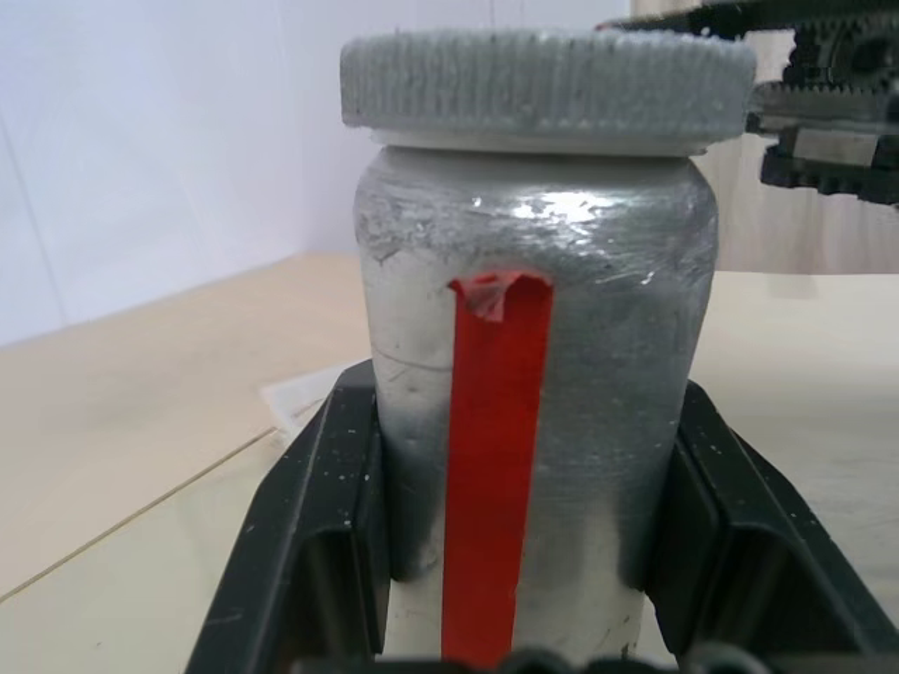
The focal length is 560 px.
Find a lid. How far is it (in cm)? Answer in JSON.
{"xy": [547, 87], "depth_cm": 5.3}
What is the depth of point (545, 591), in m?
0.070
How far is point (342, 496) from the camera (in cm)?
6.0
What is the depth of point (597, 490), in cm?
6.4
